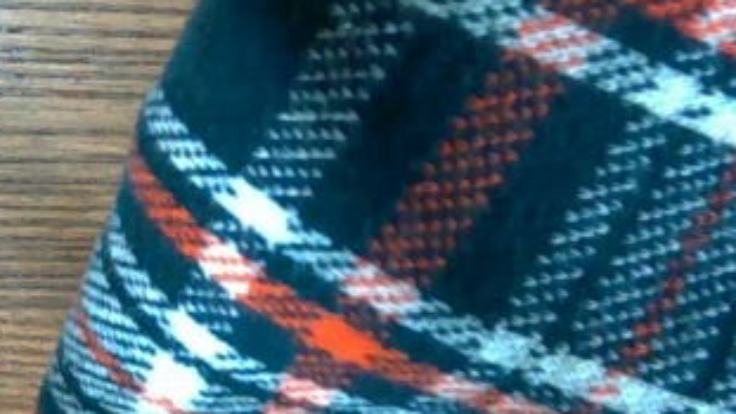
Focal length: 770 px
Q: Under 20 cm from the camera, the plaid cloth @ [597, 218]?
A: Yes
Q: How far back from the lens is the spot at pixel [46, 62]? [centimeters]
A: About 8.7 cm
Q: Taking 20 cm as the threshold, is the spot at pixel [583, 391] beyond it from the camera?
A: No
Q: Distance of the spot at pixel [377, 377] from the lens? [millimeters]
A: About 84 mm
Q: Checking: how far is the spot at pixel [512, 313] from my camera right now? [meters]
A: About 0.088 m
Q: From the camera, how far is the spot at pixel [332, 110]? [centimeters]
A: About 8.1 cm
